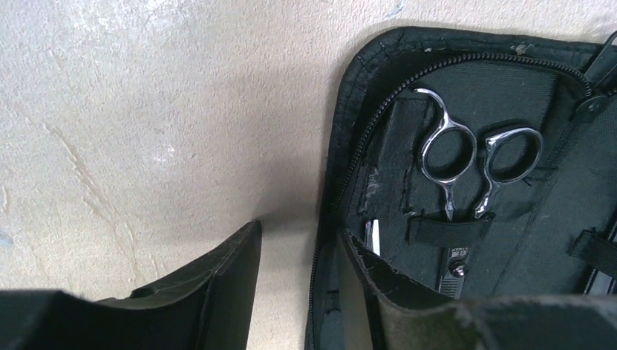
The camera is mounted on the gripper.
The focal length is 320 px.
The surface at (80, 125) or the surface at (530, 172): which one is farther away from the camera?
The surface at (530, 172)

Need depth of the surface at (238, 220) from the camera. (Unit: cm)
~15 centimeters

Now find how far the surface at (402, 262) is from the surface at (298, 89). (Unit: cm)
~10 centimeters

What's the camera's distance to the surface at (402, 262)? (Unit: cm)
~16 centimeters

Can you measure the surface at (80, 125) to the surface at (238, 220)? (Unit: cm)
~7 centimeters

